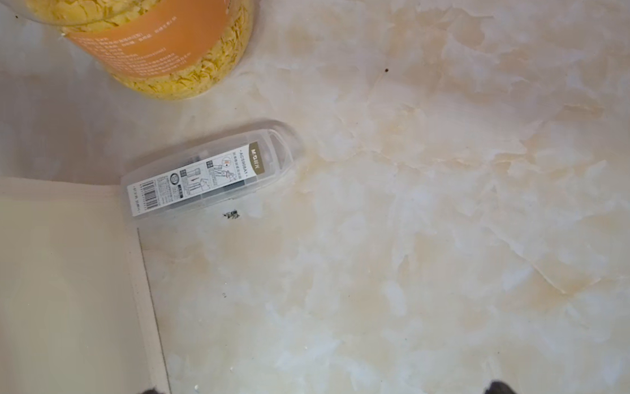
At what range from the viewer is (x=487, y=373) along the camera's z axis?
270mm

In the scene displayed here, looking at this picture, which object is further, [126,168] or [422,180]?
[126,168]

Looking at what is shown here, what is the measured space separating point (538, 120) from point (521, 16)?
0.084 metres

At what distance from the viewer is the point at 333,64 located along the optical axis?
0.321 meters

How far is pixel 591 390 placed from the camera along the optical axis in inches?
10.26

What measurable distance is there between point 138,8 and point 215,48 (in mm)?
74

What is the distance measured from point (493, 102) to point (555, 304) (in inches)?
5.85

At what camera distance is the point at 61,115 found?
349 mm

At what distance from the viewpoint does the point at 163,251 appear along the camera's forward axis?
1.041 ft

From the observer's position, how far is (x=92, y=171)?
337 mm

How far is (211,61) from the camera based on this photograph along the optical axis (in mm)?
298

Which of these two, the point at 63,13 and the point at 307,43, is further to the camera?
the point at 307,43

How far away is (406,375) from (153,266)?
8.47 inches

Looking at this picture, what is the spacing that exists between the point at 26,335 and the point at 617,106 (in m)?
0.425

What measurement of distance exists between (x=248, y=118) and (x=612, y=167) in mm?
288

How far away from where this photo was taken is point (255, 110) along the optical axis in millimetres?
325

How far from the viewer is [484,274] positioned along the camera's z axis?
28.0cm

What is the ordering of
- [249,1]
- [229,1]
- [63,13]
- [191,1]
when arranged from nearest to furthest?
[63,13] → [191,1] → [229,1] → [249,1]

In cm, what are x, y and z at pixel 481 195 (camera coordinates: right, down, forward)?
(12.9, -0.1, 28.9)

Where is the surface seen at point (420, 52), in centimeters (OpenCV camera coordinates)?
(8.8, -11.2, 31.3)

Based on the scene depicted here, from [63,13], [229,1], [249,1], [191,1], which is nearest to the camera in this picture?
[63,13]

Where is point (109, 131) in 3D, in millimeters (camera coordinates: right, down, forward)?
(-180, -54, 340)

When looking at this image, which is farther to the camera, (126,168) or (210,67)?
(126,168)
